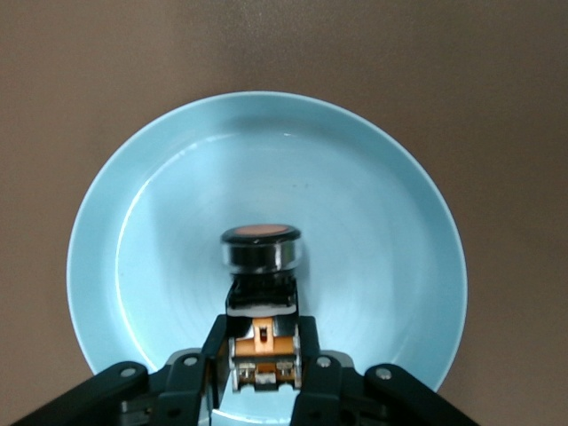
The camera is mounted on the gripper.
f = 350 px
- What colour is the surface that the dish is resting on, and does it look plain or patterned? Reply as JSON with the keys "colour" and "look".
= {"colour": "brown", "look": "plain"}
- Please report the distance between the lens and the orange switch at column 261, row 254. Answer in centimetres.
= 13.5
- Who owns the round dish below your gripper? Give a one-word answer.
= Unknown
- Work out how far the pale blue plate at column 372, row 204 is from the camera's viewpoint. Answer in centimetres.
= 16.1
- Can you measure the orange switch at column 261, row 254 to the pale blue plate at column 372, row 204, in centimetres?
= 6.0
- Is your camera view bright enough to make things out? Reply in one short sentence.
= Yes, the view is bright enough to make things out, though it looks a little soft and grainy.
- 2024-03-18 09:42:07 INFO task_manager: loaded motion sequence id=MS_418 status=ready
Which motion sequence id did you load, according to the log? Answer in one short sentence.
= The log says I loaded motion sequence MS_418.
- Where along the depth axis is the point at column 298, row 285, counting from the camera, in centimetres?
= 17.0
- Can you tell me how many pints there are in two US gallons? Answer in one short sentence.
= There are 16 US pints in two US gallons.
